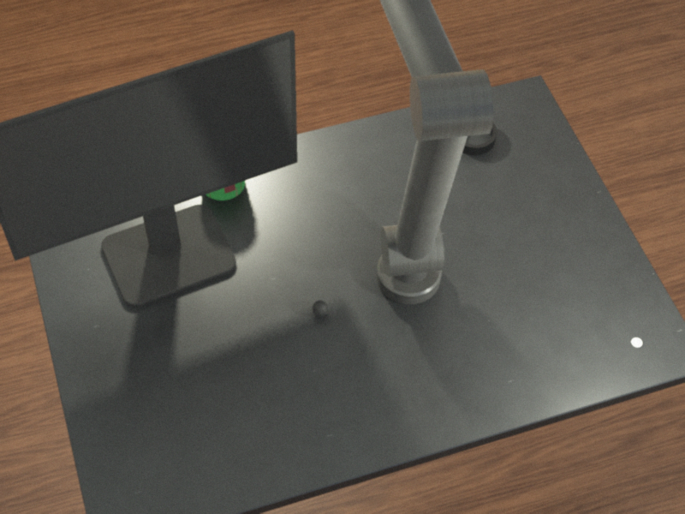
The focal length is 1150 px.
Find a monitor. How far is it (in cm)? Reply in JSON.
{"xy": [151, 164], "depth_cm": 192.9}
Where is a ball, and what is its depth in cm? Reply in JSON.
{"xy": [319, 307], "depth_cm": 206.8}
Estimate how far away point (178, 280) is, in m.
2.116
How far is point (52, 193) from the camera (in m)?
1.876
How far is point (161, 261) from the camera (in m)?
2.139
